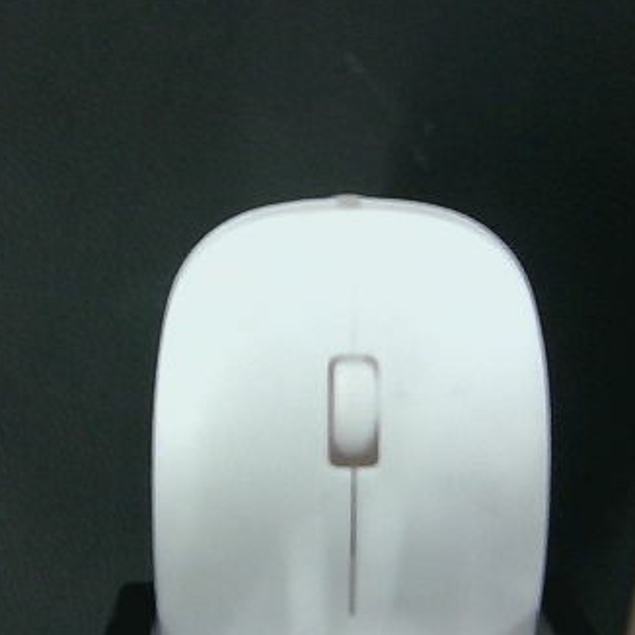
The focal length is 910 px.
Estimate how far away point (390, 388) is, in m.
0.13
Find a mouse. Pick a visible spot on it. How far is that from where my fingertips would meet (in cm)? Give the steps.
Where the fingertips would meet: at (339, 626), depth ≈ 16.0 cm
Mouse: at (353, 402), depth ≈ 13.2 cm
Forward = object depth - fingertip depth = 13.2 - 16.0 = -2.8 cm
Right of the fingertips ≈ 0.0 cm
Down from the fingertips ≈ -4.3 cm
Distance = √(forward² + right² + down²) = √((-2.8)² + 0.0² + (-4.3)²) = 5.1 cm
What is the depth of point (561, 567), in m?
0.21
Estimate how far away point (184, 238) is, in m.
0.19
